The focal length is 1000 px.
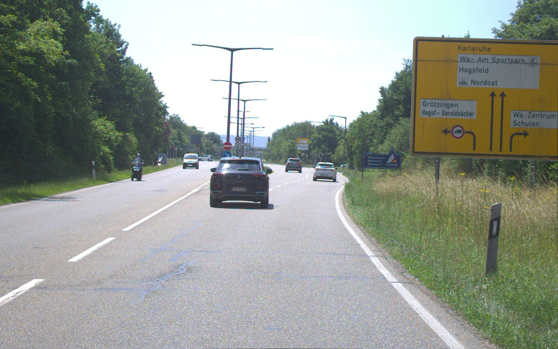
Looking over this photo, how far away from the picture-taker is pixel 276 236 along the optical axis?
62.7ft

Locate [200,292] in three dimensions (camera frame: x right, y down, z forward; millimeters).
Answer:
(-854, 1354, 11165)

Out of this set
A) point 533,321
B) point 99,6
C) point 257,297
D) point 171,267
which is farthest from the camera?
point 99,6

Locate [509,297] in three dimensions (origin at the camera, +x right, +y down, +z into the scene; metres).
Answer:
(2.32, 1.26, 9.97)

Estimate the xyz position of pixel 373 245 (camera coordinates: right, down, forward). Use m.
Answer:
(1.72, 1.32, 17.74)

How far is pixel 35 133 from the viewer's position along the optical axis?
4861 cm

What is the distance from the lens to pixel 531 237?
15.2 metres

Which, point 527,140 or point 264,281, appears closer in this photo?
point 264,281

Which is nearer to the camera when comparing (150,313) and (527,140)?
(150,313)

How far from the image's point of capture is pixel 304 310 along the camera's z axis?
10.0 meters

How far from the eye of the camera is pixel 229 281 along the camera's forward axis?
40.2ft

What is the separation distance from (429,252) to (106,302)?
6.65m

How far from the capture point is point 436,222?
2252 centimetres

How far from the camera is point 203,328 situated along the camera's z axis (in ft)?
29.1

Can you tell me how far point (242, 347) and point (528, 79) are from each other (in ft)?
64.8

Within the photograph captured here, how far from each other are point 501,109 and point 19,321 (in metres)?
19.3

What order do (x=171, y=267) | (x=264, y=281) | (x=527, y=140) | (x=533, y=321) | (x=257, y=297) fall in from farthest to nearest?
(x=527, y=140)
(x=171, y=267)
(x=264, y=281)
(x=257, y=297)
(x=533, y=321)

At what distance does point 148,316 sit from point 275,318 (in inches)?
47.9

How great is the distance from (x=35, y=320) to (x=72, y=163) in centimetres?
5504

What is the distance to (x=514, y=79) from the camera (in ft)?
85.7

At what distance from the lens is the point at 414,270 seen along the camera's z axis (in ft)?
45.9

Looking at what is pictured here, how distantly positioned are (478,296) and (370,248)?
7011mm
